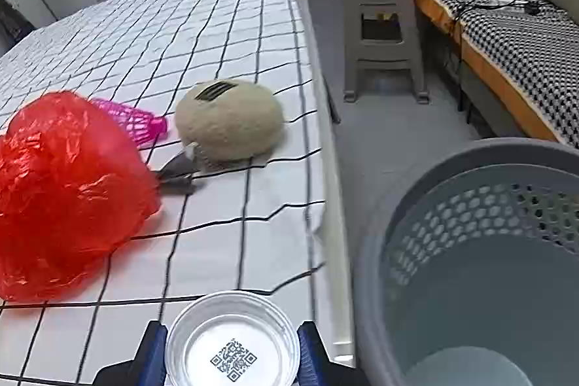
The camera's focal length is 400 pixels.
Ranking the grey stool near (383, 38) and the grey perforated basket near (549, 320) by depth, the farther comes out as the grey stool.
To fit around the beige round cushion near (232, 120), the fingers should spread 68 mm.
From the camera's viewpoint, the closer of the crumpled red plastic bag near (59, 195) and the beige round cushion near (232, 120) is the crumpled red plastic bag.
